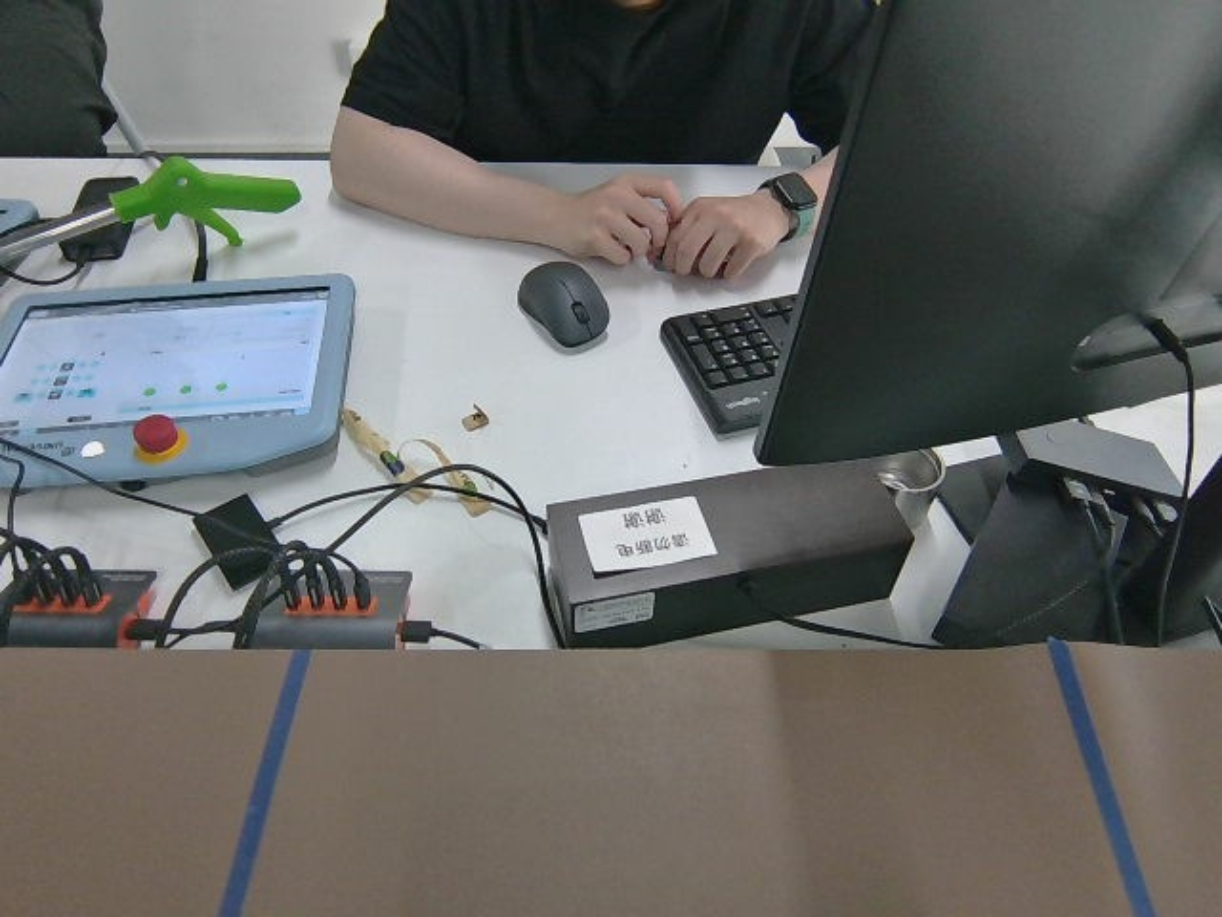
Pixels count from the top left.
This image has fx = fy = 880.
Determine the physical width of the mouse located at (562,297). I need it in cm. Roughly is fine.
6
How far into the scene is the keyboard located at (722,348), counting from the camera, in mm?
765
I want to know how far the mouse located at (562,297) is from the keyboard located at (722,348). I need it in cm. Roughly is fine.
15
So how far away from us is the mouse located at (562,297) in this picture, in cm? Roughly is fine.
79
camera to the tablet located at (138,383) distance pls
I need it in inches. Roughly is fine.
28
